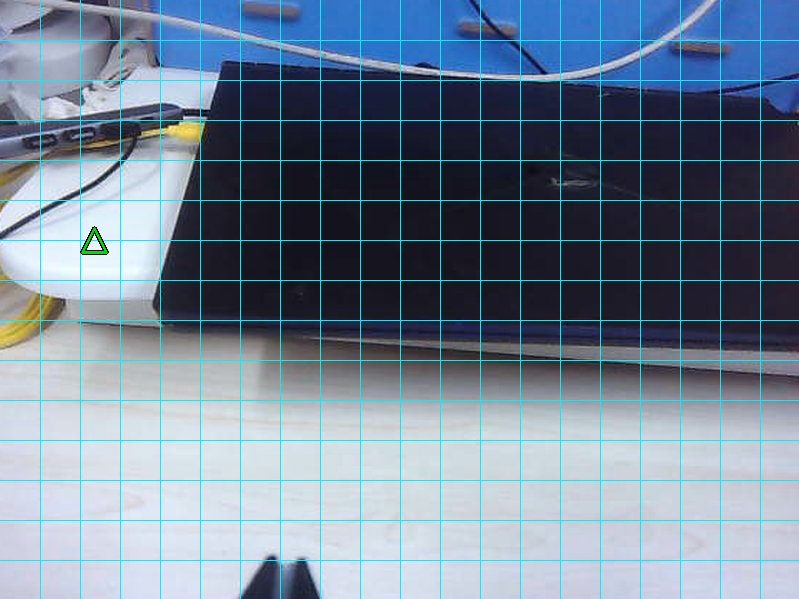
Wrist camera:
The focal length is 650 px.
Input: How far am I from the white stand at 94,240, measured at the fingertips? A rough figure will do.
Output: 25 centimetres.
